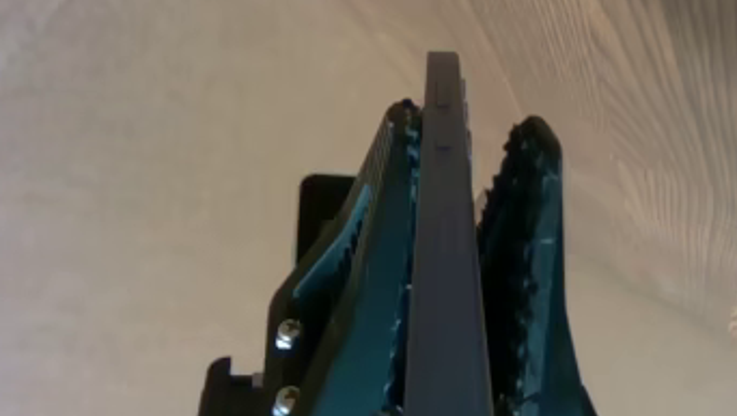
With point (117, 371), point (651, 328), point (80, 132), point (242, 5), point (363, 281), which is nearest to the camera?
point (363, 281)

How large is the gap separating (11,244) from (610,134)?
41.6cm

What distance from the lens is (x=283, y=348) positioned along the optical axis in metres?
0.169

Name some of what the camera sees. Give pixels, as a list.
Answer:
- thin dark phone (445, 343)

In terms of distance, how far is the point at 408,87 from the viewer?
73.5 cm

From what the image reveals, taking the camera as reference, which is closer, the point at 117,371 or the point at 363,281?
the point at 363,281

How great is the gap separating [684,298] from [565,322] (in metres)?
0.799

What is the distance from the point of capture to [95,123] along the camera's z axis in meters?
0.496

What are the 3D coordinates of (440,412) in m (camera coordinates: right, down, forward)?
(0.008, 0.022, 0.077)

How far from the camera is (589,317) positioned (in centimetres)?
95.9

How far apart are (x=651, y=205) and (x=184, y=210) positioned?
0.395 metres

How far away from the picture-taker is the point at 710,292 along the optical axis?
725 millimetres

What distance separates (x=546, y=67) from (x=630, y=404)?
24.71 inches

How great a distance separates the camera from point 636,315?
0.929 metres

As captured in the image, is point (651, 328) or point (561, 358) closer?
point (561, 358)

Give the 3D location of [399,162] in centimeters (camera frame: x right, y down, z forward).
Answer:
(0.6, -0.8, 12.6)

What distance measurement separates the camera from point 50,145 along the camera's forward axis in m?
0.481

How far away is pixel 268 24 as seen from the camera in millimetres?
562
